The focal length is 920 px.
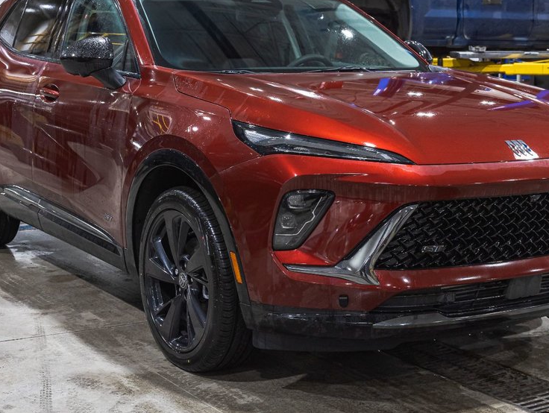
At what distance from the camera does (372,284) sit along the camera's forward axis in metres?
2.95

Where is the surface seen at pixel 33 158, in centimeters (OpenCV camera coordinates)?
(-121, -24, 463)

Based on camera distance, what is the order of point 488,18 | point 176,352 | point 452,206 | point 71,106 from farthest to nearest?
point 488,18
point 71,106
point 176,352
point 452,206

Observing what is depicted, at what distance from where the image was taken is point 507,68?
31.6 ft

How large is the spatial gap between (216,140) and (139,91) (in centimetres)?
67

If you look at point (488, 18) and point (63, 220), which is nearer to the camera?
point (63, 220)

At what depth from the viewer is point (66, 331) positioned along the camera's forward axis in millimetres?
4108

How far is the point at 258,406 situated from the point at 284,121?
1011 millimetres

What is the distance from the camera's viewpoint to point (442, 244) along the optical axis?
3.01m

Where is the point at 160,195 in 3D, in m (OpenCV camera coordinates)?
(-0.44, -0.04, 3.59)

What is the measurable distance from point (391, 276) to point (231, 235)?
592mm

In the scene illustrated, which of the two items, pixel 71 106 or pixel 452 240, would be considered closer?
pixel 452 240

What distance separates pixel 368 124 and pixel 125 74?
130 centimetres

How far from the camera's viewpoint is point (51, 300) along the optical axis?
4609 mm

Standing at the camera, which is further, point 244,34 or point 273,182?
point 244,34

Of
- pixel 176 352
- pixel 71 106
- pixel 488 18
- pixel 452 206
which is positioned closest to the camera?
pixel 452 206

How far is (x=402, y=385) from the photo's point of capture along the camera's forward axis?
3.47 m

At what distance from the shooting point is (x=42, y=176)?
4.57 m

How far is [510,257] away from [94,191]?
189 cm

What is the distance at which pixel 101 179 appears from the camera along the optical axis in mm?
4013

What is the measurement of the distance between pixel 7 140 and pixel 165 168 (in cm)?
166

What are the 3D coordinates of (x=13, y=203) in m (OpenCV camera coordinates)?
(-1.40, -0.02, 4.93)

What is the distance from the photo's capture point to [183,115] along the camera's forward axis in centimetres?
348
